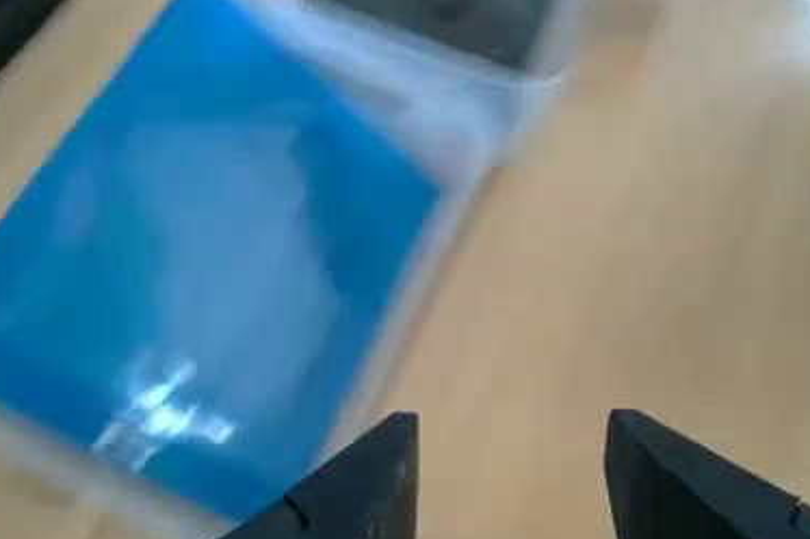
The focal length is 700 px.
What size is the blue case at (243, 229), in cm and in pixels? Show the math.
Actual size ≈ 16.7 cm
Endpoints: (76, 444), (346, 99)
Size in the image = √((346 − 76)² + (444 − 99)²) = 438 px
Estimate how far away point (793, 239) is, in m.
0.391
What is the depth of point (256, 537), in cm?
6.7
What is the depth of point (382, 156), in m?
0.300
